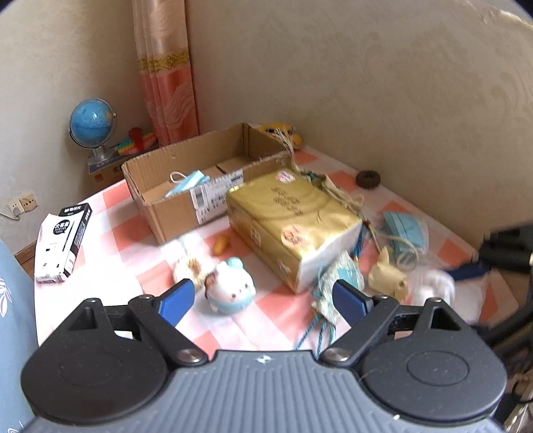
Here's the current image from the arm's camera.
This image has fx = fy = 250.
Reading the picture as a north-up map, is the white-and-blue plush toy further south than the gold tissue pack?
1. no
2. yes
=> 2
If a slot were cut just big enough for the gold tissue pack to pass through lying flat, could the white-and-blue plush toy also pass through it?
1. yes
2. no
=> 1
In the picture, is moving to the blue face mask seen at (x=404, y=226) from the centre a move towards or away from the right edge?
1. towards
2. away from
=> 1
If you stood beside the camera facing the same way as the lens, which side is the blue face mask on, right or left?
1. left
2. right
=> 2
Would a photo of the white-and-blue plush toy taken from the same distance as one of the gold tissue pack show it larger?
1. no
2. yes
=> 1
